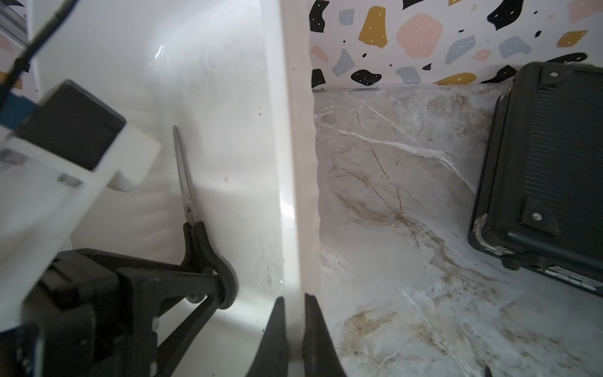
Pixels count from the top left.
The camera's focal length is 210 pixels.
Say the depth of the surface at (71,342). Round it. 8 cm
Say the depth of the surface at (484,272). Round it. 22 cm
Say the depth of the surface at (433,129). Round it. 30 cm
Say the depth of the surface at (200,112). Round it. 15 cm
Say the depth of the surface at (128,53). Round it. 14 cm
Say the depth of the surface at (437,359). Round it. 21 cm
